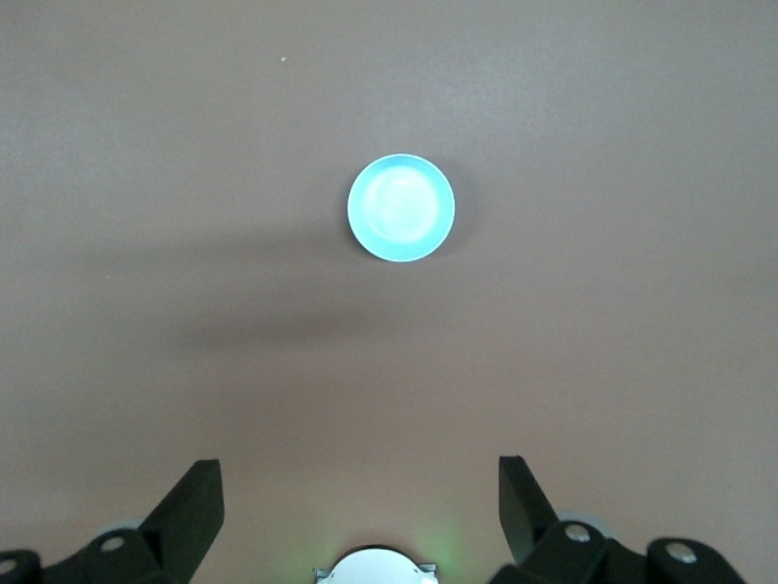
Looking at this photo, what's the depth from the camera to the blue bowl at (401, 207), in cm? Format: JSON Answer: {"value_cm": 56.8}
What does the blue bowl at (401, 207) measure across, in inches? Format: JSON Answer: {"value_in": 4.9}
